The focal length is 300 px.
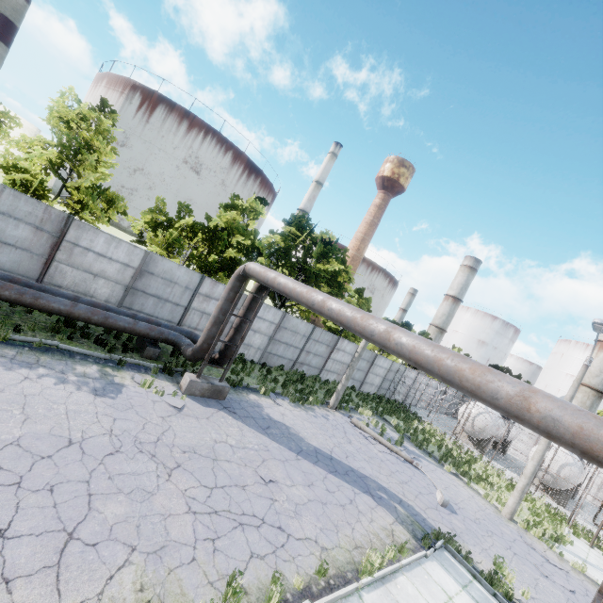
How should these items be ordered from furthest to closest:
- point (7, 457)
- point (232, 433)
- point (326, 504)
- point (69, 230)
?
point (69, 230) → point (232, 433) → point (326, 504) → point (7, 457)

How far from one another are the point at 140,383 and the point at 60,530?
5.34 m

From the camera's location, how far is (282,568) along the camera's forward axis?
6039 millimetres

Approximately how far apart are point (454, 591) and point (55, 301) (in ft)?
47.2

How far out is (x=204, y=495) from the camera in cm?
686

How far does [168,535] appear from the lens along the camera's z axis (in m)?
5.52

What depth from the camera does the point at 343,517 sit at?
8.57 m

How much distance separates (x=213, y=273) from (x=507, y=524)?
63.4 feet

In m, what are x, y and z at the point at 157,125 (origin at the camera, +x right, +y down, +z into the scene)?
(-31.69, -38.76, 66.50)

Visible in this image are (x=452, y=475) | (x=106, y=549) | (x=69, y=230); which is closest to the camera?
(x=106, y=549)

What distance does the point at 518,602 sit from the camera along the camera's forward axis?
870 cm

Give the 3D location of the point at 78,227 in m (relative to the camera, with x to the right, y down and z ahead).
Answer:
(-8.71, -2.89, 11.79)

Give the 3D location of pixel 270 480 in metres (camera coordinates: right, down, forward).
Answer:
(-0.86, 5.04, 8.51)

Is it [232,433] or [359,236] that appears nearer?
[232,433]

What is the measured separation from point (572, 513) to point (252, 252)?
87.7ft

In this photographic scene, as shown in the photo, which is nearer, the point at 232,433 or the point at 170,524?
the point at 170,524

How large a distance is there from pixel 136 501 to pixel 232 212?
1965 cm

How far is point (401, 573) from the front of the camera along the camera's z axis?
759 centimetres

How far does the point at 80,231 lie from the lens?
38.9ft

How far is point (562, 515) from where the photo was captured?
19203 millimetres

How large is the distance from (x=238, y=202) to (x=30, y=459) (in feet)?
64.7

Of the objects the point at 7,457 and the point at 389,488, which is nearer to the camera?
the point at 7,457

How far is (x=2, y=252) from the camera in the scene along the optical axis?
430 inches
